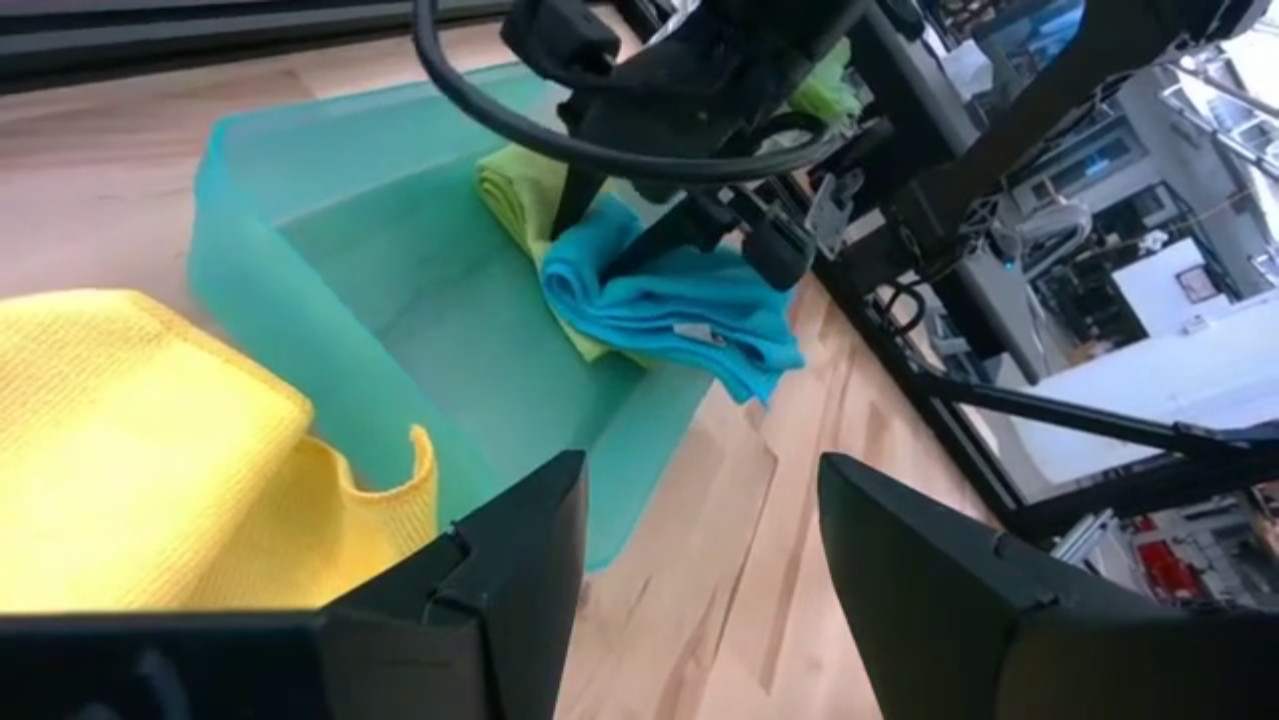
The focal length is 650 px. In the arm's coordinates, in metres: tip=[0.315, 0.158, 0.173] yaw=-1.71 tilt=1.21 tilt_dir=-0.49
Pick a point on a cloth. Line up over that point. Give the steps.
Cloth: pixel (184, 509)
Going straight down, the gripper lands at: (324, 692)
Offset right in the picture ≈ -0.061 m
Offset up in the picture ≈ 0.026 m
Picture right, in the arm's axes = (cos(yaw), sin(yaw)) = (cos(-1.71), sin(-1.71)) = (-0.139, -0.990)
Picture up, in the arm's axes = (-sin(yaw), cos(yaw)) = (0.990, -0.139)
Move = offset right × picture right + offset up × picture up = -0.061 × (-0.139, -0.990) + 0.026 × (0.990, -0.139) = (0.034, 0.057) m
Target = tip + move = (0.315, 0.158) + (0.034, 0.057) = (0.349, 0.215) m
Distance to move = √(0.034² + 0.057²) = 0.066 m
Lined up already (within 0.02 m)? 0.066 ≥ 0.02, so no
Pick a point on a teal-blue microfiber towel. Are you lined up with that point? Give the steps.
Teal-blue microfiber towel: pixel (694, 311)
Going straight down, the gripper lands at: (324, 692)
Offset right in the picture ≈ 0.098 m
Offset up in the picture ≈ 0.179 m
Picture right, in the arm's axes = (cos(yaw), sin(yaw)) = (cos(-1.71), sin(-1.71)) = (-0.139, -0.990)
Picture up, in the arm's axes = (-sin(yaw), cos(yaw)) = (0.990, -0.139)
Move = offset right × picture right + offset up × picture up = 0.098 × (-0.139, -0.990) + 0.179 × (0.990, -0.139) = (0.164, -0.122) m
Target = tip + move = (0.315, 0.158) + (0.164, -0.122) = (0.479, 0.036) m
Distance to move = √(0.164² + (-0.122)²) = 0.204 m
Lined up (within 0.02 m)? 0.204 ≥ 0.02, so no
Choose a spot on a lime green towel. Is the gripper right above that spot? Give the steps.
Lime green towel: pixel (824, 99)
Going straight down, the gripper lands at: (324, 692)
Offset right in the picture ≈ 0.138 m
Offset up in the picture ≈ 0.331 m
Picture right, in the arm's axes = (cos(yaw), sin(yaw)) = (cos(-1.71), sin(-1.71)) = (-0.139, -0.990)
Picture up, in the arm's axes = (-sin(yaw), cos(yaw)) = (0.990, -0.139)
Move = offset right × picture right + offset up × picture up = 0.138 × (-0.139, -0.990) + 0.331 × (0.990, -0.139) = (0.309, -0.183) m
Target = tip + move = (0.315, 0.158) + (0.309, -0.183) = (0.624, -0.025) m
Distance to move = √(0.309² + (-0.183)²) = 0.359 m
Lined up (within 0.02 m)? 0.359 ≥ 0.02, so no
